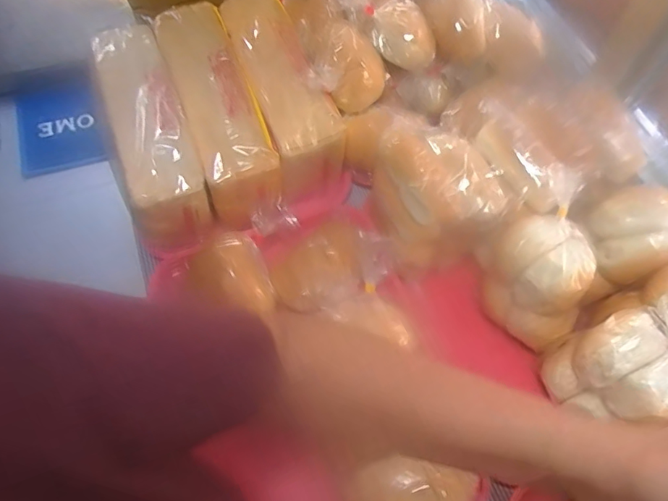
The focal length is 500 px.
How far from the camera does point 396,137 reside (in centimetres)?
57.1

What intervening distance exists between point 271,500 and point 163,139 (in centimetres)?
43.7

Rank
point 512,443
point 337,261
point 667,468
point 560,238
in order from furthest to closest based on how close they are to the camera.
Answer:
1. point 337,261
2. point 560,238
3. point 512,443
4. point 667,468

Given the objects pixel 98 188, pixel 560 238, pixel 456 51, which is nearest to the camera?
pixel 560 238

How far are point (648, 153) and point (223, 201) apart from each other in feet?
1.654

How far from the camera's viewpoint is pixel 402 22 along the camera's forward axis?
656 millimetres

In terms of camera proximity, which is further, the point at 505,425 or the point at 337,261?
the point at 337,261

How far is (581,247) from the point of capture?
1.730 feet

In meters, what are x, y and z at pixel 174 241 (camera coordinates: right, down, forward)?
(-0.216, -0.012, 0.668)

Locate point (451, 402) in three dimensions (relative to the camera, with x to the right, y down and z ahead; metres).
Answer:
(0.068, 0.089, 0.289)

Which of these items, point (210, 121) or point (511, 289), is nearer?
point (511, 289)

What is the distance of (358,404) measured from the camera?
1.038 feet

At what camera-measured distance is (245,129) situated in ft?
2.027

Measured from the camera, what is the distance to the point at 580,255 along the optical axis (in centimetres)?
51.9

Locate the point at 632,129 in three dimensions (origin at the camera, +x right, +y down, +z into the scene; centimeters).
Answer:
(34.8, -14.1, 57.8)

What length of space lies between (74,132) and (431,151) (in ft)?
4.696

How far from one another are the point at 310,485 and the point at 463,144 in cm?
40.9

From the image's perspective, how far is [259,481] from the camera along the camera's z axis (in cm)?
54.2

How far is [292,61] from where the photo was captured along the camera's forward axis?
0.677 metres

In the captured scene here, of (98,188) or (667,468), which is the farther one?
(98,188)

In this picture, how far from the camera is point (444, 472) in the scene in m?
0.483

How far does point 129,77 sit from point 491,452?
64.5 cm

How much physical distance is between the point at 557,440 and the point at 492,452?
0.038 metres
